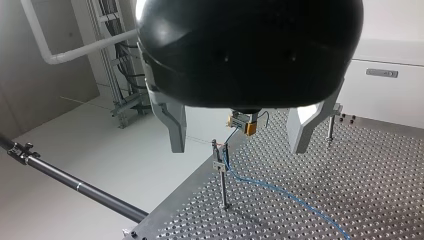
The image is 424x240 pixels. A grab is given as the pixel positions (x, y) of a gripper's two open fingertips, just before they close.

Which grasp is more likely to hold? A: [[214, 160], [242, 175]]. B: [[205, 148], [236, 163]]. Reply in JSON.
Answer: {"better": "B", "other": "slips"}

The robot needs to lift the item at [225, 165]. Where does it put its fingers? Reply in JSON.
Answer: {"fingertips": [[206, 150], [234, 161]]}

